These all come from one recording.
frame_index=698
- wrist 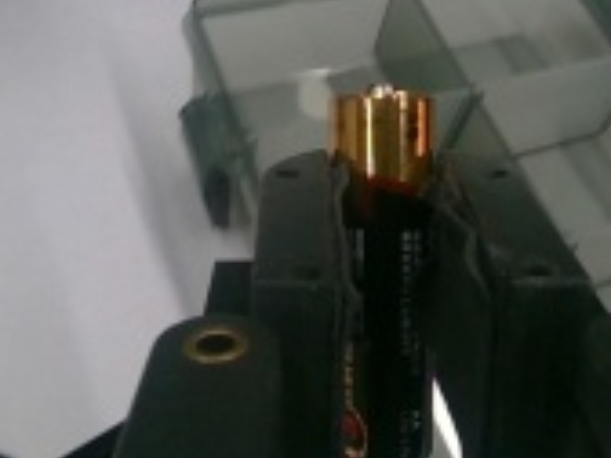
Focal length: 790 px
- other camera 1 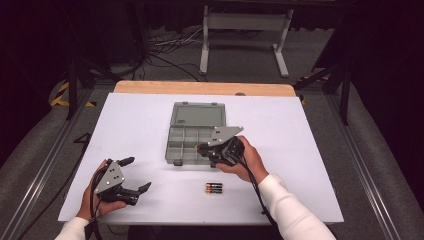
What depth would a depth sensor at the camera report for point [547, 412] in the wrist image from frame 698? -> 0.078 m.
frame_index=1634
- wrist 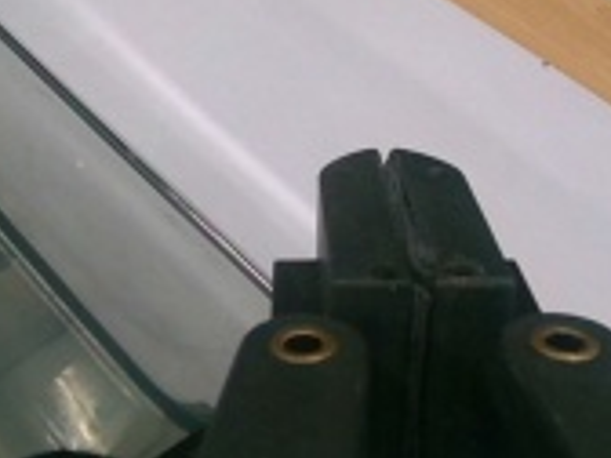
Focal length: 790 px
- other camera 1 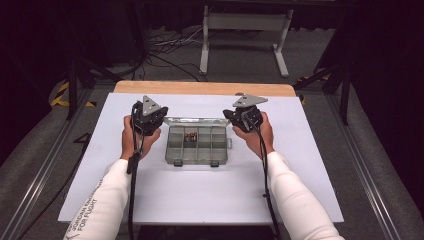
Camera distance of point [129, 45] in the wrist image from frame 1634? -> It's 0.311 m away.
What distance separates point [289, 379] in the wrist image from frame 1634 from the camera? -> 0.068 m from the camera.
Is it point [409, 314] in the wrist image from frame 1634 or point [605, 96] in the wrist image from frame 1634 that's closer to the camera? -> Point [409, 314] in the wrist image from frame 1634 is nearer the lens.
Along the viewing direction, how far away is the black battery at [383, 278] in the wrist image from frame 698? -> Close to 0.097 m.
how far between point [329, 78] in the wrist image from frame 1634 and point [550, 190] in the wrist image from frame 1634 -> Looks like 0.096 m.
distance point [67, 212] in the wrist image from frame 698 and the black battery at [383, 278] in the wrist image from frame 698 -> Approximately 0.147 m.
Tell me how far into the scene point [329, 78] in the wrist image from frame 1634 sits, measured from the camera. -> It's 0.312 m away.
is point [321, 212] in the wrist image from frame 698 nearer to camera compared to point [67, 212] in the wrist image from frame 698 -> yes
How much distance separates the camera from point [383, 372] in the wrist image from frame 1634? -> Close to 0.081 m.
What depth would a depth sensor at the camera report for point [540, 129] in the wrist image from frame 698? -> Roughly 0.240 m.
